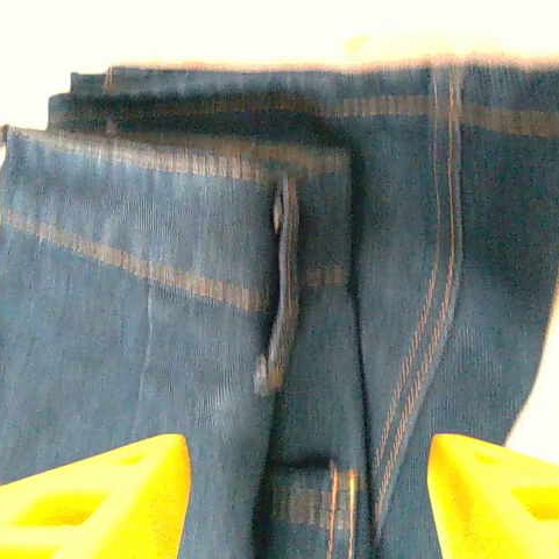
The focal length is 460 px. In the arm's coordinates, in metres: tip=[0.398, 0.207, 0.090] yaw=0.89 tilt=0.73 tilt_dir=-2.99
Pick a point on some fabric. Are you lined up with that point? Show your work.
Fabric: pixel (312, 361)
Going straight down, the gripper lands at: (432, 388)
Gap right in the picture ≈ -0.035 m
Gap up in the picture ≈ 0.010 m
Picture right, in the arm's axes = (cos(yaw), sin(yaw)) = (cos(0.89), sin(0.89)) = (0.629, 0.777)
Picture up, in the arm's axes = (-sin(yaw), cos(yaw)) = (-0.777, 0.629)
Move = gap right × picture right + gap up × picture up = -0.035 × (0.629, 0.777) + 0.010 × (-0.777, 0.629) = (-0.030, -0.021) m
New position = tip + move = (0.398, 0.207) + (-0.030, -0.021) = (0.368, 0.186) m
Distance to move = √((-0.030)² + (-0.021)²) = 0.037 m
Lined up (within 0.02 m)? 0.037 ≥ 0.02, so no
